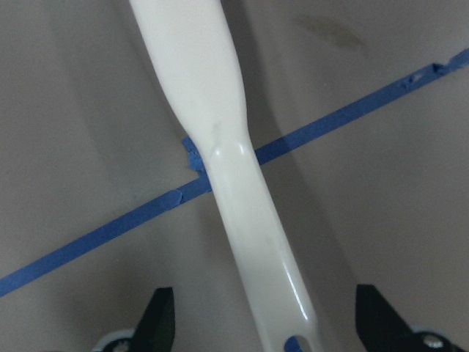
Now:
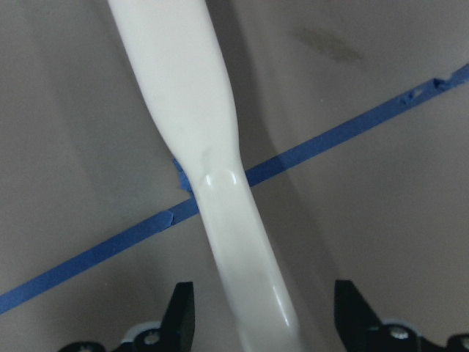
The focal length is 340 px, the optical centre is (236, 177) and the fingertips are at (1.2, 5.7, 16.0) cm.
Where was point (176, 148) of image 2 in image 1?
[187, 122]
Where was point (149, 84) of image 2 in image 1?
[161, 61]
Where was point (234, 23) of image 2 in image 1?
[241, 10]
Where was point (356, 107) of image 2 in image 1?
[358, 91]
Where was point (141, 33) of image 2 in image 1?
[156, 16]
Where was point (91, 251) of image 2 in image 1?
[103, 228]
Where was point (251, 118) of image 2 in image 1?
[257, 101]
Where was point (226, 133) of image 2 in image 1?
[236, 108]
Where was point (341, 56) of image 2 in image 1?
[343, 42]
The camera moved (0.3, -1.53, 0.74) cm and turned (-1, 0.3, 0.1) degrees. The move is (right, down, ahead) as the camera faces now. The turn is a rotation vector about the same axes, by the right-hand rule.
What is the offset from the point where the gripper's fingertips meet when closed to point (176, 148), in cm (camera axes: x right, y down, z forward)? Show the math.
In image 1: (187, 122)
Lens distortion: small
Corrected for the turn = (187, 122) rotated by (1, -0.3, -0.1) degrees = (185, 116)
Parallax in y = 116 - 148 = -32 px
Pixels from centre = 116 - 177 = -61 px
Depth = (focal length * move down - pixels from centre * move ahead) / parallax = (340 * (-1.53) - (-61) * 0.74) / (-32) = (-520.2 - (-45.14)) / (-32) = -475.06 / (-32) = 14.8 cm
Right of the camera = (x - centre x) * depth / focal length = (176 - 236) * 14.8 / 340 = -2.6 cm
Down from the camera = (y - centre y) * depth / focal length = (148 - 177) * 14.8 / 340 = -1.3 cm
From the fingertips = (right, down, depth) - fingertips = (-2.6, -1.3, 14.8) - (1.2, 5.7, 16.0) = (-3.8, -7.0, -1.2) cm
Is that point where the fingertips would close? no
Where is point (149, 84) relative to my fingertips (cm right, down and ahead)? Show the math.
In image 1: (161, 61)
Lens distortion: small
Corrected for the turn = (161, 61) rotated by (1, -0.3, -0.1) degrees = (158, 54)
Parallax in y = 54 - 84 = -30 px
Pixels from centre = 54 - 177 = -123 px
Depth = (focal length * move down - pixels from centre * move ahead) / parallax = (340 * (-1.53) - (-123) * 0.74) / (-30) = (-520.2 - (-91.02)) / (-30) = -429.18 / (-30) = 14.3 cm
Right of the camera = (x - centre x) * depth / focal length = (149 - 236) * 14.3 / 340 = -3.7 cm
Down from the camera = (y - centre y) * depth / focal length = (84 - 177) * 14.3 / 340 = -3.9 cm
From the fingertips = (right, down, depth) - fingertips = (-3.7, -3.9, 14.3) - (1.2, 5.7, 16.0) = (-4.9, -9.6, -1.7) cm
Is that point where the fingertips would close? no
